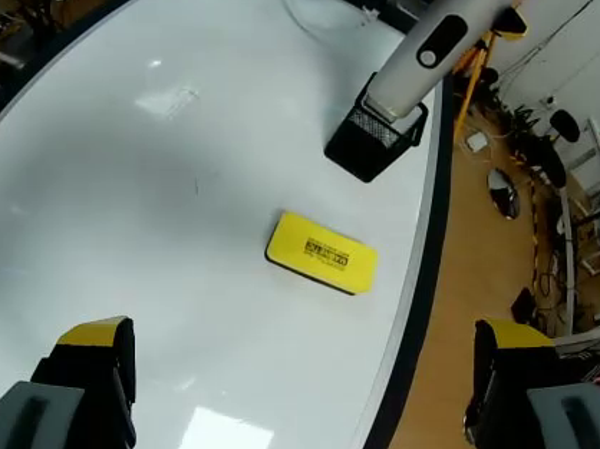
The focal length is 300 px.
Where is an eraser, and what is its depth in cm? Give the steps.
Position in the image: (322, 253)
Edge pixels: (273, 233), (373, 278)
Apparent span = √((373 - 273)² + (278 - 233)²) = 110 px
Actual span ≈ 11.1 cm
Depth = focal length · actual span / apparent span = 300 · 11.1 / 110 = 30.3 cm
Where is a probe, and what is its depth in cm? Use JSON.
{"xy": [448, 30], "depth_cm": 19.0}
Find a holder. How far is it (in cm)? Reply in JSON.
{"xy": [376, 136], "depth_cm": 32.3}
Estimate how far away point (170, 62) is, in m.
0.358
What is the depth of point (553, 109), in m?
2.006
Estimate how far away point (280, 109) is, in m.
0.380
